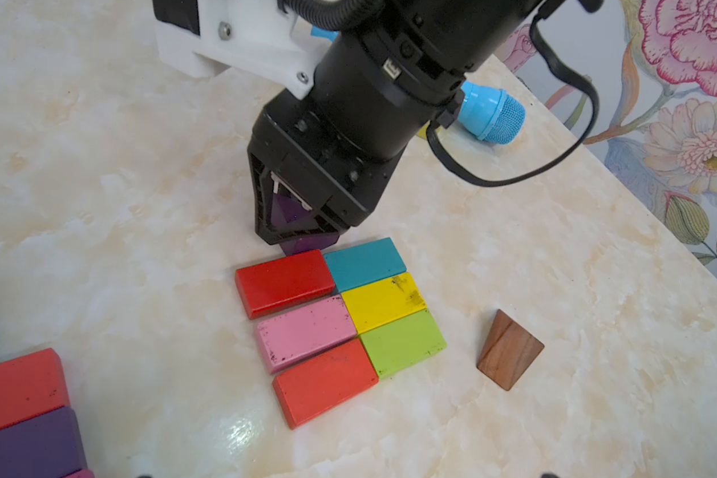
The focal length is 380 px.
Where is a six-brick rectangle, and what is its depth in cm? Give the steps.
Position in the image: (344, 327)
Opposite edges: (301, 253), (369, 388)
Size in the image = sqrt((369 - 301)^2 + (388 - 253)^2) = 151 px
True size ≈ 9.5 cm
Depth = focal length * true size / size in the image = 380 * 9.5 / 151 = 23.9 cm
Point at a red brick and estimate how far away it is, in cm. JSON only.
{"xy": [283, 282], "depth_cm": 25.1}
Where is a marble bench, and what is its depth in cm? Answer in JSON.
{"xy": [44, 156], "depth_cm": 25.4}
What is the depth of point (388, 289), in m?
0.276
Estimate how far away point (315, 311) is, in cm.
24.9
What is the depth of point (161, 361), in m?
0.221
